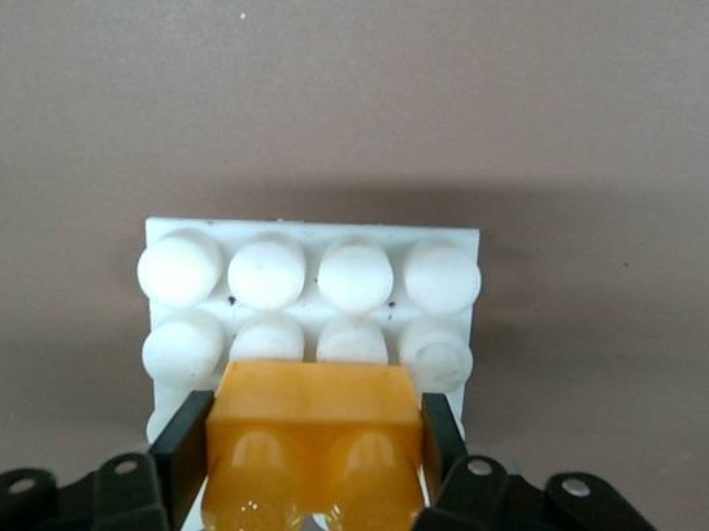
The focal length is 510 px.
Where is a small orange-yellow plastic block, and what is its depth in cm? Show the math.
Pixel: (309, 436)
Edge pixels: (208, 445), (420, 445)
Size in pixels = 420 - 208 = 212 px
True size ~ 5.9 cm
Depth = focal length * true size / size in pixels = 510 * 5.9 / 212 = 14.2 cm
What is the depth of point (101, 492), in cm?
10.2
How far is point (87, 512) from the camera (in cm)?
10.2
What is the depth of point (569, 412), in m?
0.218
